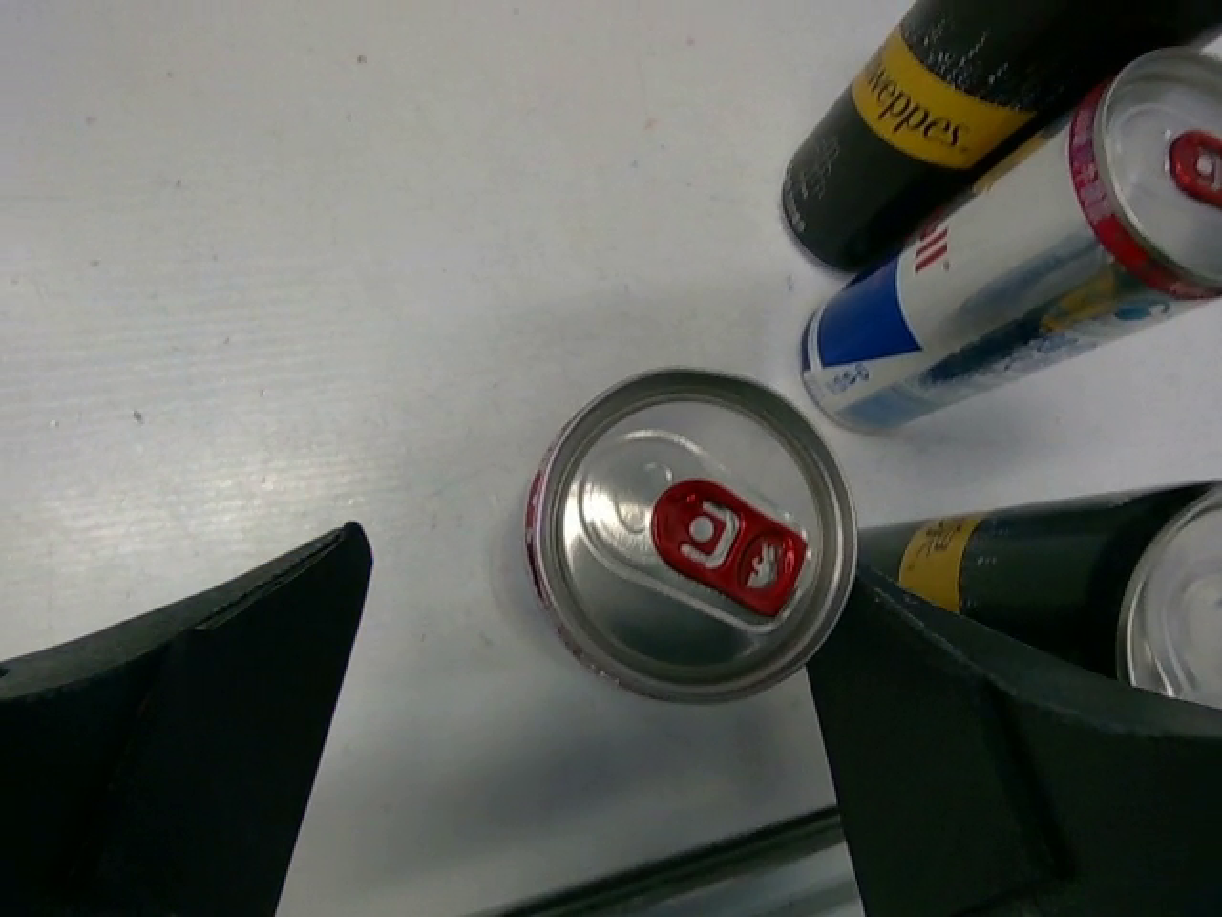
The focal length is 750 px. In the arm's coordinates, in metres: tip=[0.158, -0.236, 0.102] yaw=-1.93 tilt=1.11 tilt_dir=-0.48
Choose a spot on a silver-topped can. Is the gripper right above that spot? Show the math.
Silver-topped can: at (694, 530)
Spot straight below the gripper: (578, 552)
Gap right in the image: about 0.010 m
Gap up in the image: about -0.001 m
Image right, in the arm's axes = (cos(yaw), sin(yaw)) = (cos(-1.93), sin(-1.93)) = (-0.352, -0.936)
Image up, in the arm's axes = (-sin(yaw), cos(yaw)) = (0.936, -0.352)
Move = gap right * image right + gap up * image up = 0.010 * (-0.352, -0.936) + (-0.001) * (0.936, -0.352) = (-0.004, -0.009) m
Target = tip + move = (0.158, -0.236) + (-0.004, -0.009) = (0.154, -0.245) m
Length of the move = sqrt((-0.004)^2 + (-0.009)^2) = 0.010 m
Lined up (within 0.02 m)? 0.010 < 0.02, so yes
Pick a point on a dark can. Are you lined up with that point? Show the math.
Dark can: at (1104, 583)
Spot straight below the gripper: (578, 552)
Gap right in the image: about 0.075 m
Gap up in the image: about -0.007 m
Image right, in the arm's axes = (cos(yaw), sin(yaw)) = (cos(-1.93), sin(-1.93)) = (-0.352, -0.936)
Image up, in the arm's axes = (-sin(yaw), cos(yaw)) = (0.936, -0.352)
Move = gap right * image right + gap up * image up = 0.075 * (-0.352, -0.936) + (-0.007) * (0.936, -0.352) = (-0.033, -0.068) m
Target = tip + move = (0.158, -0.236) + (-0.033, -0.068) = (0.125, -0.304) m
Length of the move = sqrt((-0.033)^2 + (-0.068)^2) = 0.076 m
Lined up (within 0.02 m)? 0.076 >= 0.02, so no
